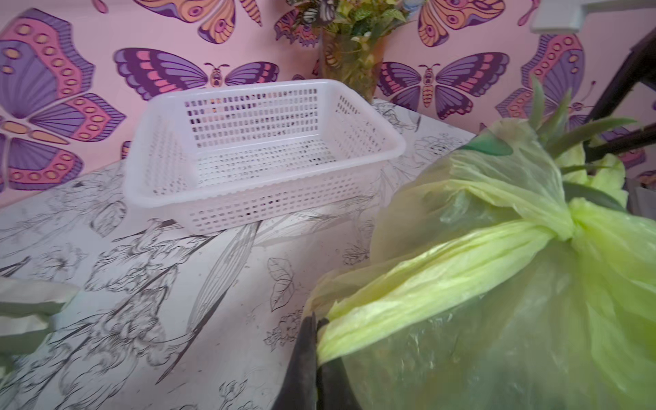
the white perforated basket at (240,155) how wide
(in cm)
The real width of the white perforated basket at (240,155) is roughly 34.9 centimetres.
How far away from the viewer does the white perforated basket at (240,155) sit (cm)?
The white perforated basket at (240,155) lies at roughly 45.8 centimetres from the camera.
